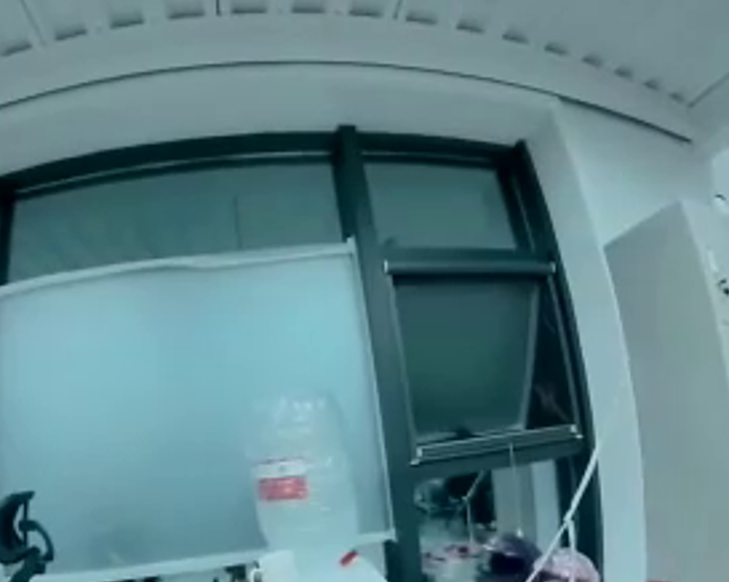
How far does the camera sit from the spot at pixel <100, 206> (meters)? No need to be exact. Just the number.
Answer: 1.68
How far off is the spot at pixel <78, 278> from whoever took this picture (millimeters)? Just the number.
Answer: 1443
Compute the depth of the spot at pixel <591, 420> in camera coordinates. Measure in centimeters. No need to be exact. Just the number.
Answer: 163
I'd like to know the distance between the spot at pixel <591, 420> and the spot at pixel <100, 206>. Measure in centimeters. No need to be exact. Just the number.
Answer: 238
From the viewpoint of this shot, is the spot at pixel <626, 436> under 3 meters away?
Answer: Yes.
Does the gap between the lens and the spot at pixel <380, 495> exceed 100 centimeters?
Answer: Yes.
